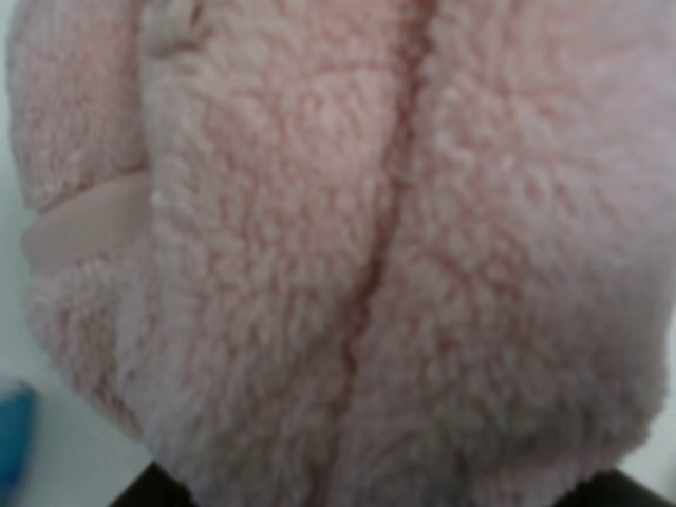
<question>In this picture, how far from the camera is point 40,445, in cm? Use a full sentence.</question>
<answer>Relative to the camera, point 40,445 sits at a depth of 20.6 cm.</answer>
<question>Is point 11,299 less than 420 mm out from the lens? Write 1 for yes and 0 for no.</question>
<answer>1</answer>
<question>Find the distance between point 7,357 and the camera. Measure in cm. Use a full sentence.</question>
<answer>Point 7,357 appears at a camera distance of 20.1 cm.</answer>
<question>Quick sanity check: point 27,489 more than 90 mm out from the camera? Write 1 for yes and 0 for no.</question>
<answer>1</answer>
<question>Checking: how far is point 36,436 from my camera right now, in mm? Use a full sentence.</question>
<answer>The camera is separated from point 36,436 by 206 mm.</answer>
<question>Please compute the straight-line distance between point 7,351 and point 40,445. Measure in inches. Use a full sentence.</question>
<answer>The straight-line distance between point 7,351 and point 40,445 is 1.3 in.</answer>
